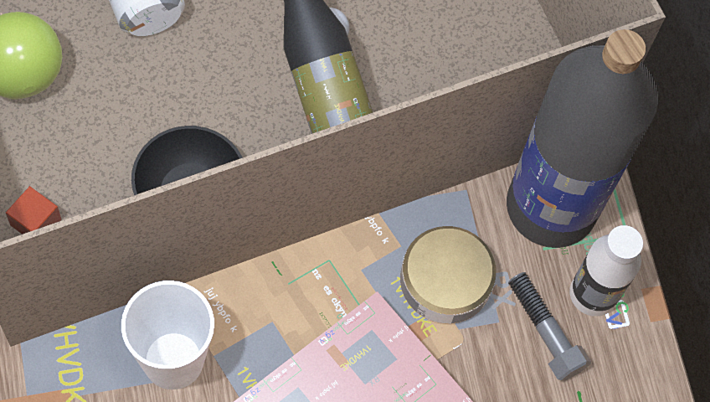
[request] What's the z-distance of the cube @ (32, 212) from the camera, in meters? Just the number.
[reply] 1.38
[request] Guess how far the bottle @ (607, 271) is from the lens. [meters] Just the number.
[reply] 1.33
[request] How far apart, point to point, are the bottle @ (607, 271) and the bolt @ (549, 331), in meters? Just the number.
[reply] 0.09
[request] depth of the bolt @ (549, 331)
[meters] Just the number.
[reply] 1.38
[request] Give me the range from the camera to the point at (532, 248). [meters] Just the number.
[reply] 1.44
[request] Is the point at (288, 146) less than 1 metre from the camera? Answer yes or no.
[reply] no
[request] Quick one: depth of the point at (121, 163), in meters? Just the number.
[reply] 1.44
